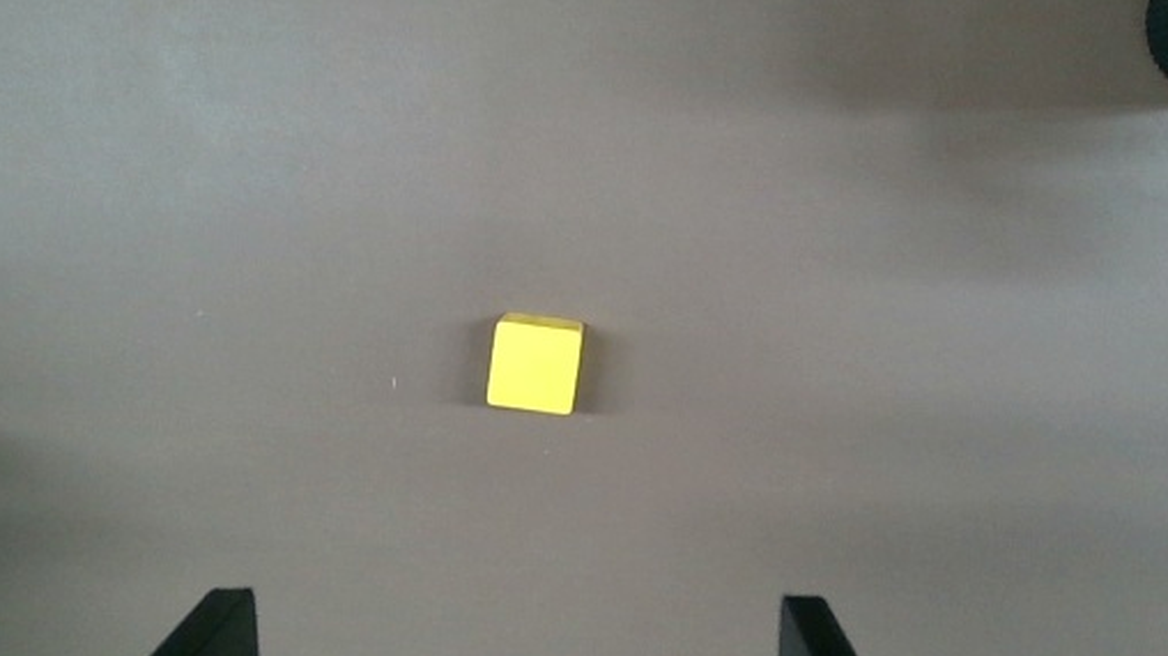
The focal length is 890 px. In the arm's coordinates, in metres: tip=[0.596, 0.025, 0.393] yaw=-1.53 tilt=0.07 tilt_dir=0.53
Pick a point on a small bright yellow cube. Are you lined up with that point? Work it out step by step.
Small bright yellow cube: at (536, 348)
Spot straight below the gripper: (580, 363)
Gap right in the image: about -0.025 m
Gap up in the image: about 0.008 m
Image right, in the arm's axes = (cos(yaw), sin(yaw)) = (cos(-1.53), sin(-1.53)) = (0.041, -0.999)
Image up, in the arm's axes = (-sin(yaw), cos(yaw)) = (0.999, 0.041)
Move = gap right * image right + gap up * image up = -0.025 * (0.041, -0.999) + 0.008 * (0.999, 0.041) = (0.007, 0.025) m
Goal = tip + move = (0.596, 0.025) + (0.007, 0.025) = (0.603, 0.050) m
Length of the move = sqrt(0.007^2 + 0.025^2) = 0.026 m
Lined up (within 0.02 m)? 0.026 >= 0.02, so no
